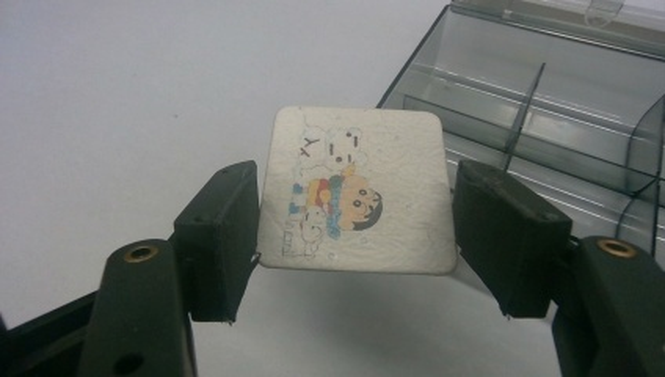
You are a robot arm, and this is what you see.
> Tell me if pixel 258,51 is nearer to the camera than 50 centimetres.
yes
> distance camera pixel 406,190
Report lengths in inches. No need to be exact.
About 4 inches from the camera.
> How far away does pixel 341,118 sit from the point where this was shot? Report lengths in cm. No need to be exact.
It's about 10 centimetres away.
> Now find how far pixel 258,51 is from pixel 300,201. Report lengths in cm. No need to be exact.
Estimated: 20 centimetres.
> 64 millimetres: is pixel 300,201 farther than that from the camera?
yes
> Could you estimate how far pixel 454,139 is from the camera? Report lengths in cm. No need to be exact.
The camera is 19 centimetres from pixel 454,139.
